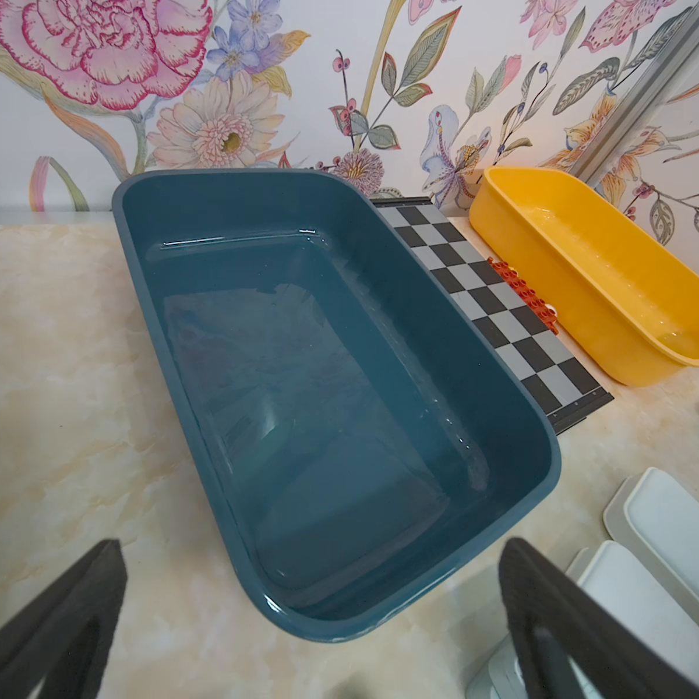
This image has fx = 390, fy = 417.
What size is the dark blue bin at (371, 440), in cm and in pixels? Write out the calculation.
Real size ≈ 35.0 cm
Edges: (158, 172), (447, 576)
Size in the image = sqrt((447 - 158)^2 + (576 - 172)^2) = 497 px
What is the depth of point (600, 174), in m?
0.700
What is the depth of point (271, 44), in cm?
37.2
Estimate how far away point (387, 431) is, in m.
0.326
